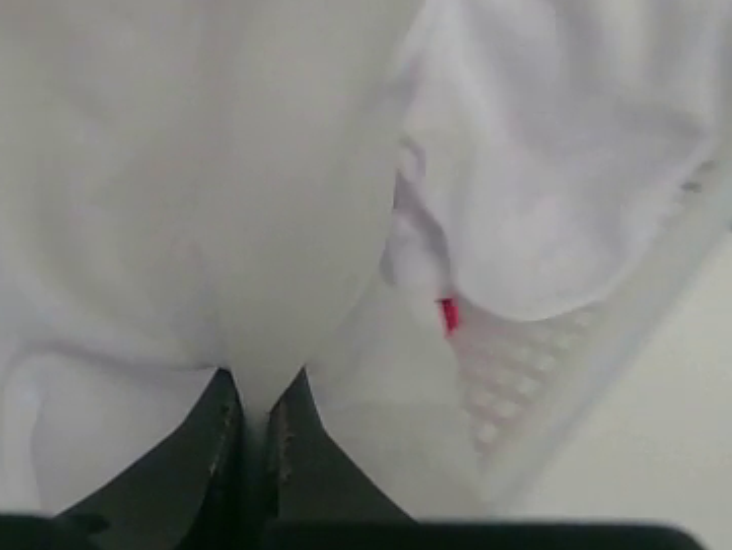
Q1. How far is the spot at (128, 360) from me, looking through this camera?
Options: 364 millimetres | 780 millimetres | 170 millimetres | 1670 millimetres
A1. 170 millimetres

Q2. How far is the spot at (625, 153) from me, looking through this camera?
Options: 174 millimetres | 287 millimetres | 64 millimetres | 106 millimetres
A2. 287 millimetres

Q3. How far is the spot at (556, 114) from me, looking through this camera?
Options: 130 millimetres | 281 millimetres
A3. 281 millimetres

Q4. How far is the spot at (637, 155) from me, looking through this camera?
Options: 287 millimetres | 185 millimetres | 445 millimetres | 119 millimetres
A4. 287 millimetres

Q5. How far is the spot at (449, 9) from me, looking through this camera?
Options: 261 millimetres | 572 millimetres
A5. 261 millimetres

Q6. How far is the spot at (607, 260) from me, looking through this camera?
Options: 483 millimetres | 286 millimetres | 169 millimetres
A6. 286 millimetres

